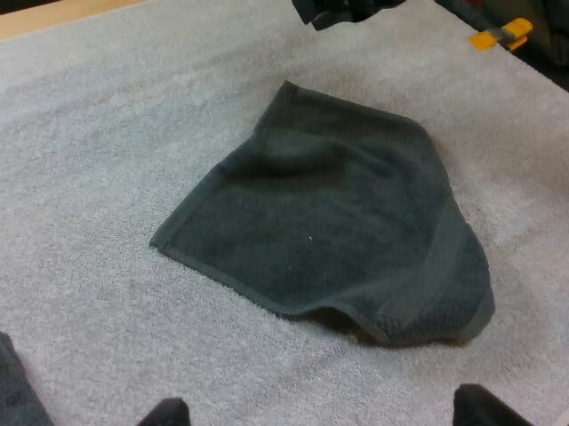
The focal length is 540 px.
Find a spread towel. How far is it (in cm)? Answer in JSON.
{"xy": [330, 221], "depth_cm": 44.6}
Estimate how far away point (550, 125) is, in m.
0.575
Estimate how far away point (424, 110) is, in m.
0.555
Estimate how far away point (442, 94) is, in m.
0.576
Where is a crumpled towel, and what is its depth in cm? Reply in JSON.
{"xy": [10, 387], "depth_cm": 30.9}
